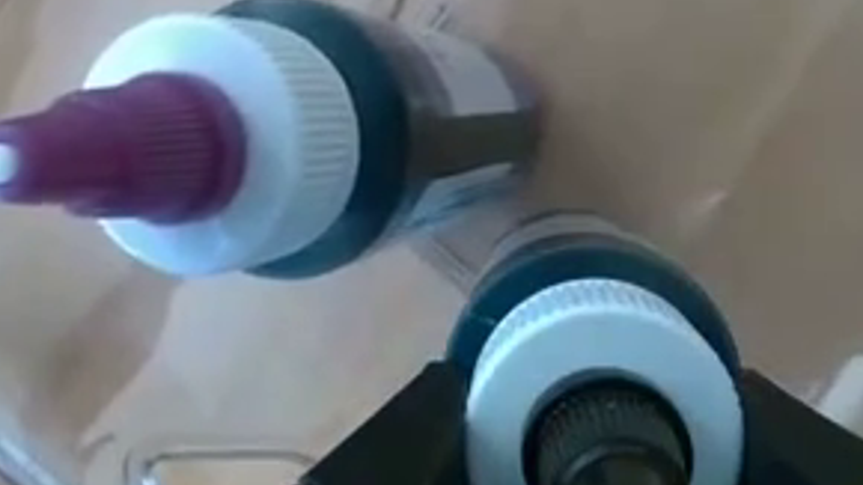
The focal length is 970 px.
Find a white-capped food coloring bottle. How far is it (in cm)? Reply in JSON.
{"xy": [602, 424], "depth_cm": 8.4}
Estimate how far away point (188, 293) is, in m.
0.213
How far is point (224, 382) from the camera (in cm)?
21.3
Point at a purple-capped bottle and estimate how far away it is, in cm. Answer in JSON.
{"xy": [236, 180], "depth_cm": 9.1}
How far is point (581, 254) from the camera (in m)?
0.106
